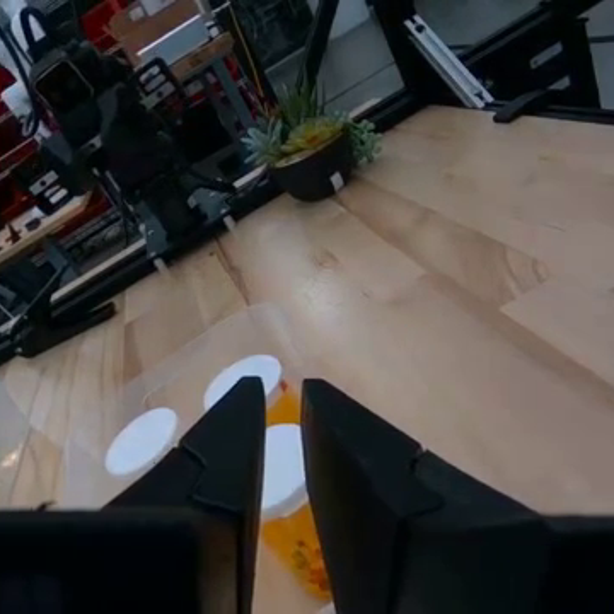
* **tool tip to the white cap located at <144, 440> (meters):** 0.20
